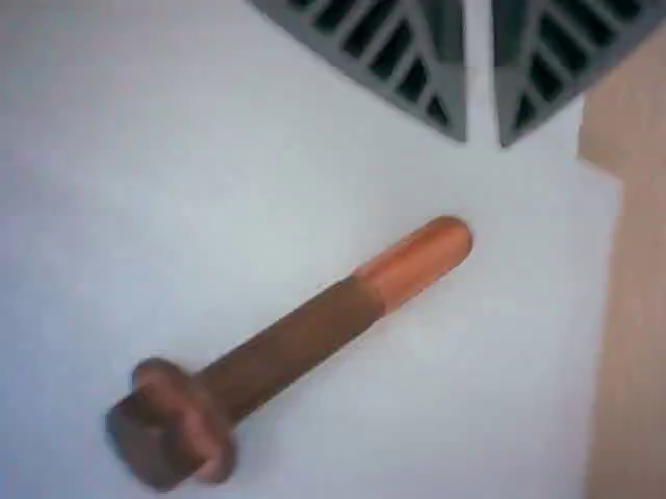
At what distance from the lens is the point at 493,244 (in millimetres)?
163

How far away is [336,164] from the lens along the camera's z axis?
0.174 meters

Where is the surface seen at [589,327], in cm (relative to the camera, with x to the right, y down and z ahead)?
(9.0, 2.8, 16.0)

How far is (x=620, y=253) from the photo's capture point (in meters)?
0.149

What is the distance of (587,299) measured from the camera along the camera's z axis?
0.157m

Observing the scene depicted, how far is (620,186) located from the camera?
14.3cm

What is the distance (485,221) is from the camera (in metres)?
0.162

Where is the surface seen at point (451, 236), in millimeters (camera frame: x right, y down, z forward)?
(42, -2, 153)

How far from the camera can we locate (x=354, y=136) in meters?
0.168

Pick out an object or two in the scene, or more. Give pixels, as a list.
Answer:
- copper bolt (292, 355)

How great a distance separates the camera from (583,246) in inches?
6.00
